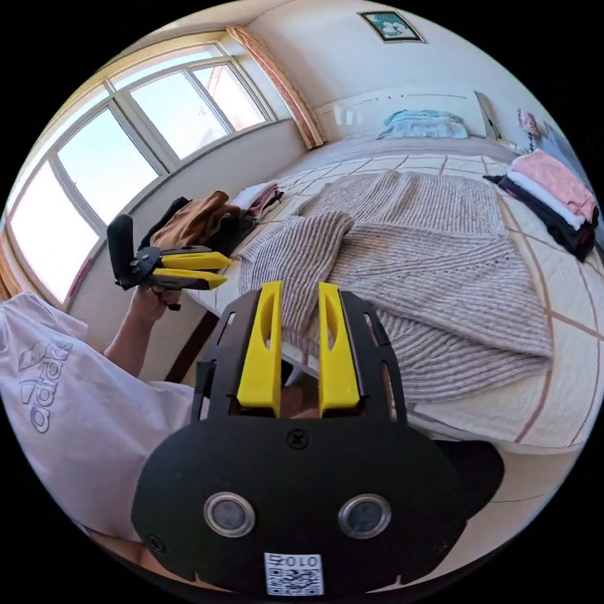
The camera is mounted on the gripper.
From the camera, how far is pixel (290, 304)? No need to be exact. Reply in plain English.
Pixel (290, 304) appears at a camera distance of 273 mm.
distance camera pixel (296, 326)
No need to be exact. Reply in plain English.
Relative to the camera, pixel (296, 326) sits at a depth of 266 mm.
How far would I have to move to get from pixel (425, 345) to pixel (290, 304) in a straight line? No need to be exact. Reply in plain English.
As the crow flies, pixel (425, 345) to pixel (290, 304) is 194 mm.
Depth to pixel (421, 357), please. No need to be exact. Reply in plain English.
By my estimate, pixel (421, 357) is 164 mm from the camera.
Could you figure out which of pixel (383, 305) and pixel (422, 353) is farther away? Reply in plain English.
Depth comparison of pixel (383, 305) and pixel (422, 353): the farther is pixel (383, 305).
